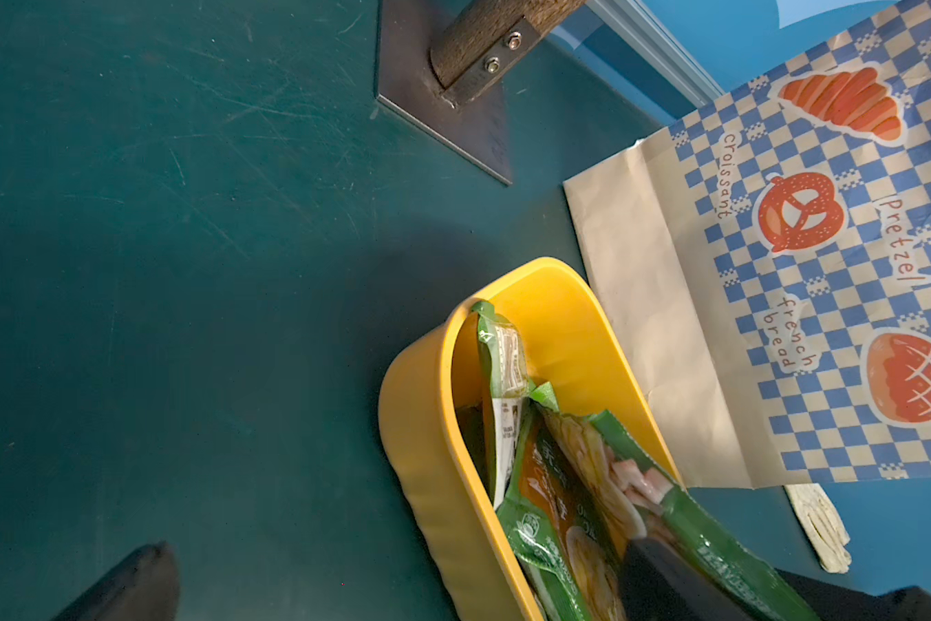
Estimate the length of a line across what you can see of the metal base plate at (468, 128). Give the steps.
Physical size ~ 14.8 cm
Opposite edges: (380, 13), (506, 184)
Size in the image = sqrt((506 - 380)**2 + (184 - 13)**2) = 212 px
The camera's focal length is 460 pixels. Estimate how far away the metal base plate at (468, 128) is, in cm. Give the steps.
Depth = focal length * physical size / size in the image = 460 * 14.8 / 212 = 32.1 cm
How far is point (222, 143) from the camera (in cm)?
22.1
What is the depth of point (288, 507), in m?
0.191
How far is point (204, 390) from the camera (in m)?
0.184
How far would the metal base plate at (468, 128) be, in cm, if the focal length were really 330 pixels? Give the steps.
Depth = focal length * physical size / size in the image = 330 * 14.8 / 212 = 23.0 cm
